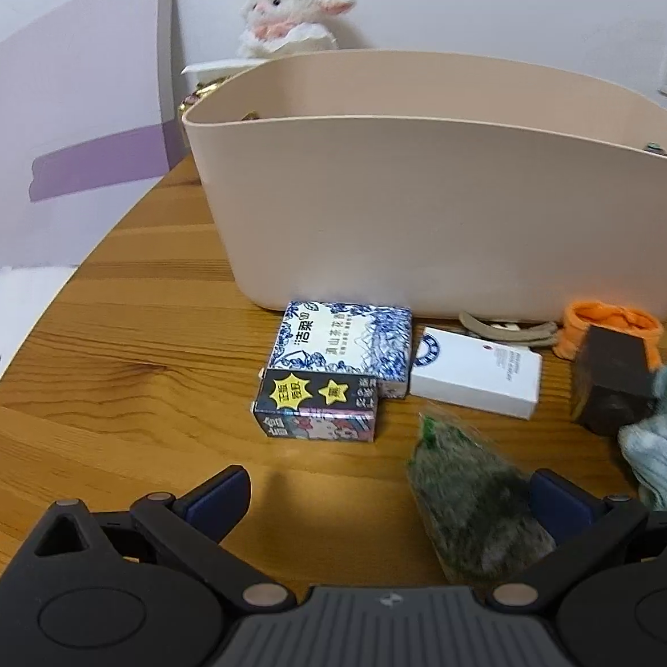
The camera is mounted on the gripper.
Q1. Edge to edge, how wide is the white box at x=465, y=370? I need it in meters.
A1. Approximately 0.034 meters.

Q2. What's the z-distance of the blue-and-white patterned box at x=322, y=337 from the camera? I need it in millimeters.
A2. Maybe 199 millimeters.

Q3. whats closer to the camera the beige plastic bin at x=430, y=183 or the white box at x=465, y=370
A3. The beige plastic bin, I think.

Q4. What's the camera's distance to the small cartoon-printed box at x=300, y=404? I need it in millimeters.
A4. Depth: 174 millimeters.

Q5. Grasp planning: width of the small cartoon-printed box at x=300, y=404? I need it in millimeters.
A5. Probably around 29 millimeters.

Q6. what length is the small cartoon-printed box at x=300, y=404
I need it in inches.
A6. Maybe 2.1 inches.

